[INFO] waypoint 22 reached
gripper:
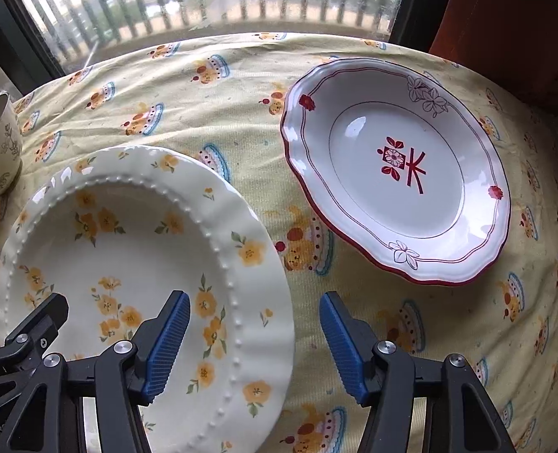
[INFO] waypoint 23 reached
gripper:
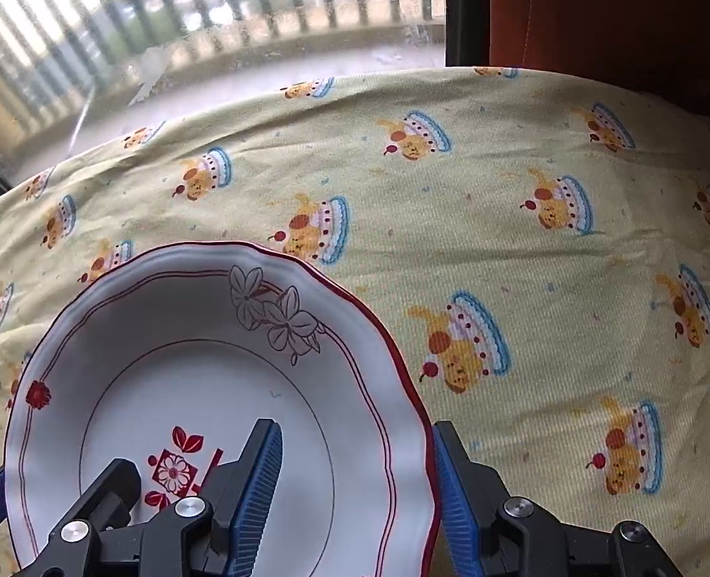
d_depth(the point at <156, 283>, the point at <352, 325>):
2.1 cm
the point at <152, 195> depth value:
20.7 cm
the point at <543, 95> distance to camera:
20.2 cm
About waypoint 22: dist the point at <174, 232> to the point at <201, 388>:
8.2 cm
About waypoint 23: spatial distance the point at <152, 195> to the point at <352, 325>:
16.3 cm
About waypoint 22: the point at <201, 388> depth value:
10.3 cm
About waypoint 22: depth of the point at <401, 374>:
6.4 cm
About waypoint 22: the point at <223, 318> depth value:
11.0 cm
